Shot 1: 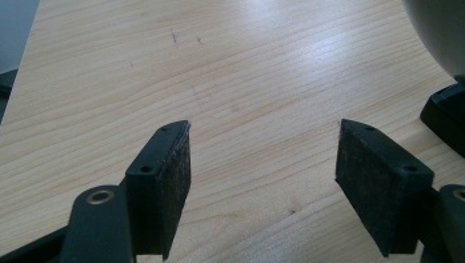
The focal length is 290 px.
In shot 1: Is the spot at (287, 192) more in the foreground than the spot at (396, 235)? no
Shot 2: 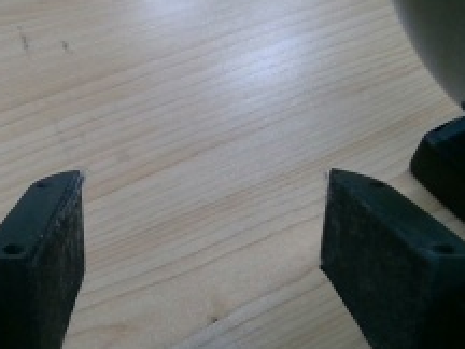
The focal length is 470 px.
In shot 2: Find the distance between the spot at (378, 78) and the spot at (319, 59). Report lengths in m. Around 0.029 metres.
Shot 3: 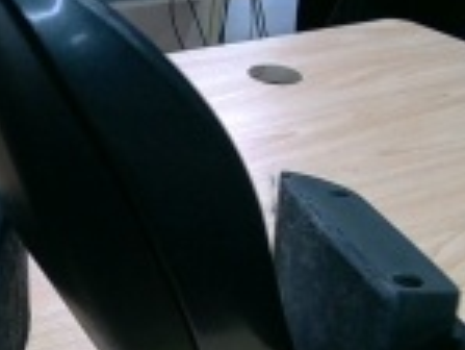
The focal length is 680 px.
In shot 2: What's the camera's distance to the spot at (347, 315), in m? 0.144 metres or so.
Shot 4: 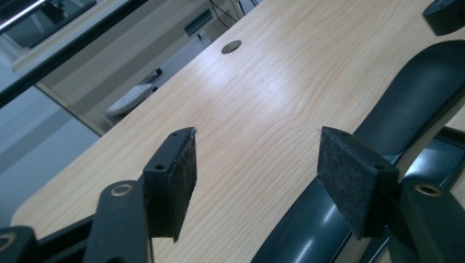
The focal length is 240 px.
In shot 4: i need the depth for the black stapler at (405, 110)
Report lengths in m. Approximately 0.130 metres.
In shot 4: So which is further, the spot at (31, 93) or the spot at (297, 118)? The spot at (31, 93) is more distant.
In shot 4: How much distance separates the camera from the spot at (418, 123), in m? It's 0.125 metres away.
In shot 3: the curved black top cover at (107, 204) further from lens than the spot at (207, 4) no
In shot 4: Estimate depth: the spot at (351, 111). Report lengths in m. Somewhere near 0.266 metres.
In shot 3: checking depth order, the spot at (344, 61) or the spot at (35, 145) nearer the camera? The spot at (35, 145), it seems.
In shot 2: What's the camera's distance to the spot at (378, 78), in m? It's 0.228 metres away.
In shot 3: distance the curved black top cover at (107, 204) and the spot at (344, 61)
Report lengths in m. I get 0.648 metres.
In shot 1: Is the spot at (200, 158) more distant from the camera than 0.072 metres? yes
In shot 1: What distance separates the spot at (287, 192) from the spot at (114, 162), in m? Around 0.105 metres, point to point.
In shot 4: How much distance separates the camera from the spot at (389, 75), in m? The spot at (389, 75) sits about 0.274 metres away.
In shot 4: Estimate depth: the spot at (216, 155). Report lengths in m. Estimated at 0.316 metres.
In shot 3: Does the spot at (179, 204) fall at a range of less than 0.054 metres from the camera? no
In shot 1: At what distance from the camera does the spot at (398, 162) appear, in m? Around 0.075 metres.
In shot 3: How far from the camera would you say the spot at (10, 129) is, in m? The spot at (10, 129) sits about 0.069 metres away.
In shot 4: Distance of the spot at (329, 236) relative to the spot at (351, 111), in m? Just about 0.191 metres.
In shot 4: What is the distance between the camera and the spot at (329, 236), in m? I'd say 0.112 metres.
